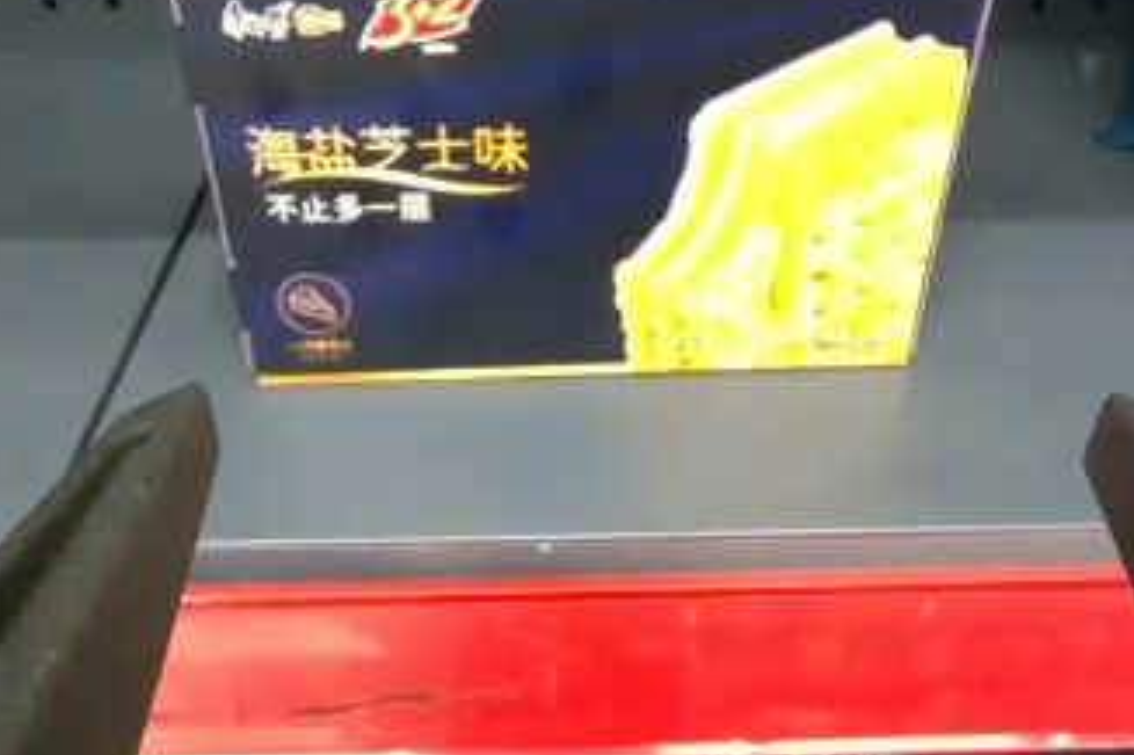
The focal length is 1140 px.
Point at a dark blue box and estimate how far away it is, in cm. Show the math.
Pixel: (603, 133)
Endpoints: (202, 138), (963, 115)
Span in the image = sqrt((963 - 202)^2 + (138 - 115)^2) = 761 px
True span ≈ 15.6 cm
Distance from the camera = focal length * true span / span in the image = 1140 * 15.6 / 761 = 23.4 cm
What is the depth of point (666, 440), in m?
0.252
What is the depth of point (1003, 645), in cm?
22.7
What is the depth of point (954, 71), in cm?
22.7
